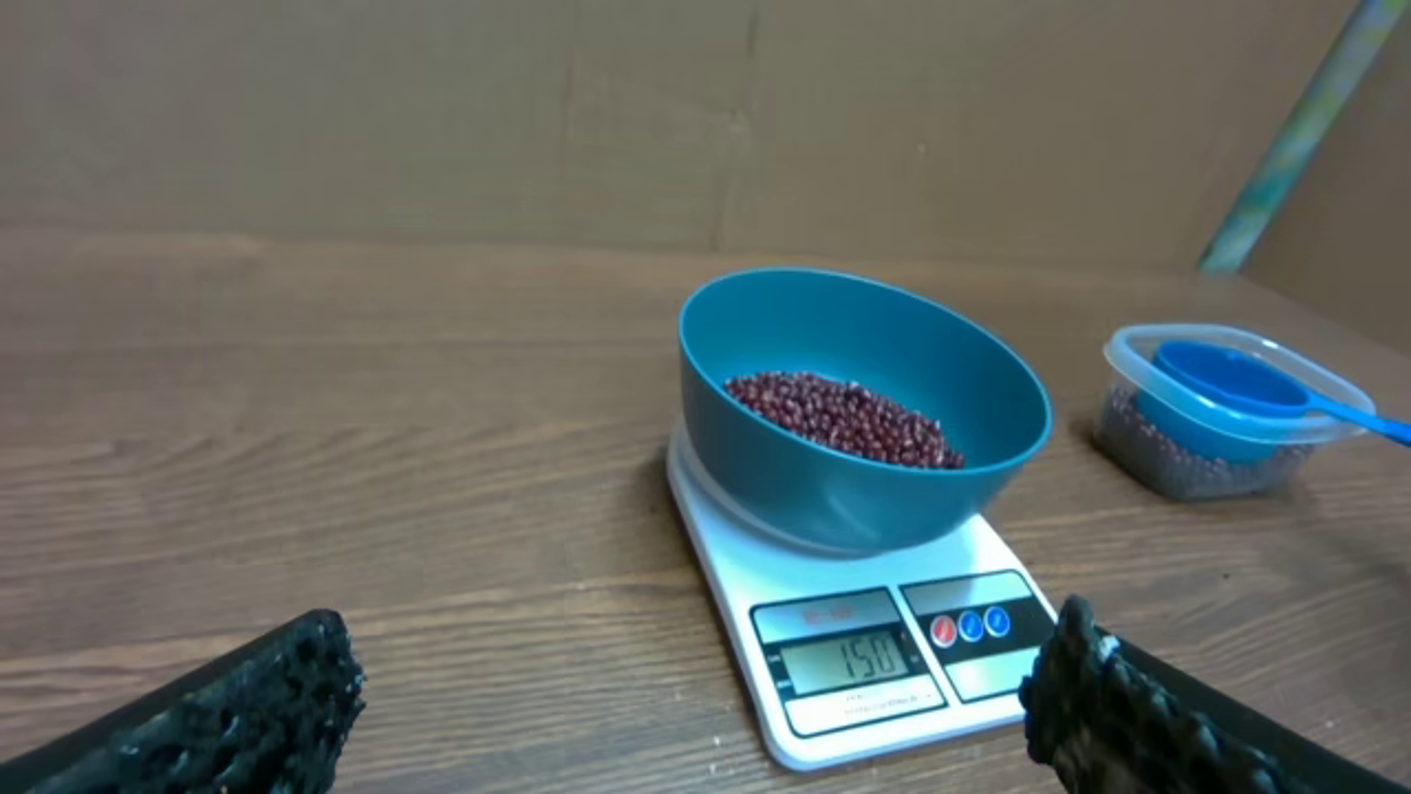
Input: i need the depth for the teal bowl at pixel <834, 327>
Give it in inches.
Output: It's about 16 in away.
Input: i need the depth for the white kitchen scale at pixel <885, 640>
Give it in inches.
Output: It's about 12 in away.
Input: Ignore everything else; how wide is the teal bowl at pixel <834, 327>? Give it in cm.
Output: 16 cm wide.
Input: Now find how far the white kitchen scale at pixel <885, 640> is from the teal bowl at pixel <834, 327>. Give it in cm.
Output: Close to 17 cm.
